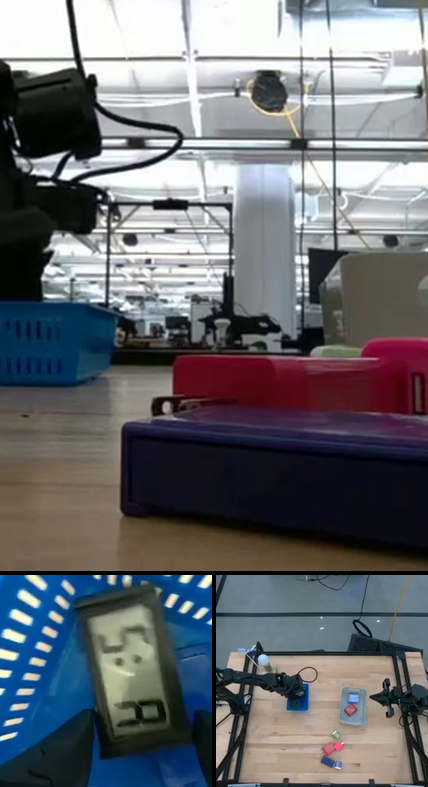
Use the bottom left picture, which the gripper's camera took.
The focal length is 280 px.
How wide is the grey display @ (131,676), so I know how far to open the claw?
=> 32 millimetres.
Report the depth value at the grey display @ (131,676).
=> 105 millimetres.
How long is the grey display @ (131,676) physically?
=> 61 millimetres.
